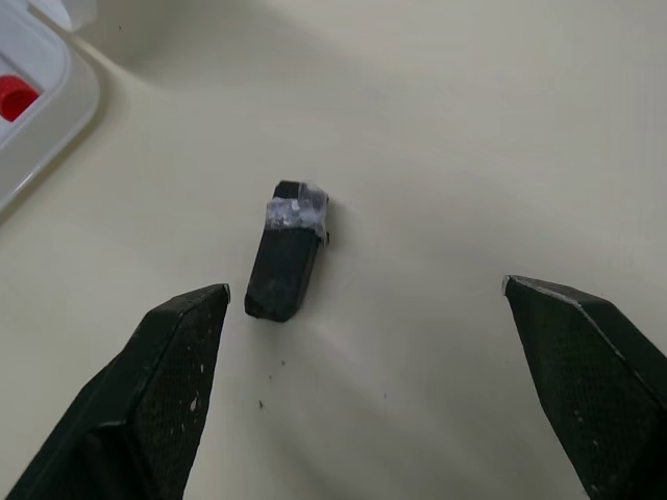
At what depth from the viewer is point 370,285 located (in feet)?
0.43

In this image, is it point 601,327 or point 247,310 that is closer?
point 601,327

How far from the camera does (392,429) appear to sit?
0.12m

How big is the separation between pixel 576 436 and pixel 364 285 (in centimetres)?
7.1

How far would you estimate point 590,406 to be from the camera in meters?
0.07

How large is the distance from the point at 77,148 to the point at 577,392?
0.17 meters

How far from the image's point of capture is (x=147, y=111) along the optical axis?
152mm

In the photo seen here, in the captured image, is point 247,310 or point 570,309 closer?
point 570,309

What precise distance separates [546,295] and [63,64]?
0.17m

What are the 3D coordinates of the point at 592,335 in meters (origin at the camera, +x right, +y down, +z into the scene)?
(0.045, 0.015, 0.069)

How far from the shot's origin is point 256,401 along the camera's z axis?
12.3 centimetres

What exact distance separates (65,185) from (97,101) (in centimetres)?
3.3

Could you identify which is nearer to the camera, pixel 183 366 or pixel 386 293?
pixel 183 366

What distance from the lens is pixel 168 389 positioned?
2.61 inches

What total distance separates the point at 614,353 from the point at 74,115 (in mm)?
171

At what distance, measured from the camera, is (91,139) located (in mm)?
149

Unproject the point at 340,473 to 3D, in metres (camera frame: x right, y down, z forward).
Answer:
(0.003, 0.065, 0.117)

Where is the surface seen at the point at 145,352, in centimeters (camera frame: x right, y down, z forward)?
(-2.9, 1.7, 6.5)

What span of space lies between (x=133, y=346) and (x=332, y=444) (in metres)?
0.07

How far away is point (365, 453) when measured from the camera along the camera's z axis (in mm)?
119

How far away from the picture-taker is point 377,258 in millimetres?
133
